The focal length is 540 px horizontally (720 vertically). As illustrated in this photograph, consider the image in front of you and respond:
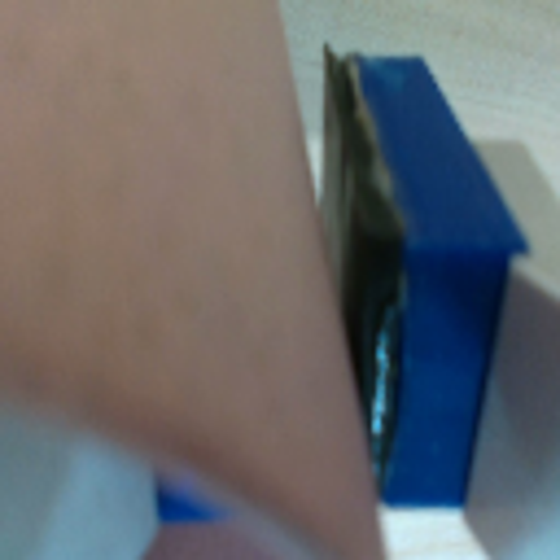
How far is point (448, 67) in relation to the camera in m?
0.146

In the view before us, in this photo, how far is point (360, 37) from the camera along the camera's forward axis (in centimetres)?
13.5

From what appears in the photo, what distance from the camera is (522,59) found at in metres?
0.151

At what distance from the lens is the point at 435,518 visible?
306mm

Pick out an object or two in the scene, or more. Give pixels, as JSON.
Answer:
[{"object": "pink cup", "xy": [155, 264]}]

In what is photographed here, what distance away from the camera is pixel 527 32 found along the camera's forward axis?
14.7 cm

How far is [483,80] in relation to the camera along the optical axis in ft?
0.496

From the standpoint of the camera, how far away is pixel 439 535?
321 mm
